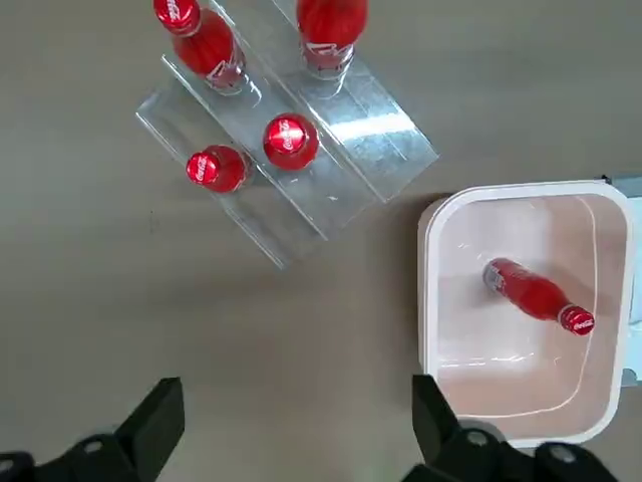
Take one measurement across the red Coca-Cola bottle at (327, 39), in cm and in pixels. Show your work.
True size ≈ 4.2 cm
Edges: (301, 39), (357, 39)
Apparent size = 357 − 301 = 56 px
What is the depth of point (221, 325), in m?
0.595
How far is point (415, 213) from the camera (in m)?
0.567
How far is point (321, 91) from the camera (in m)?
0.418
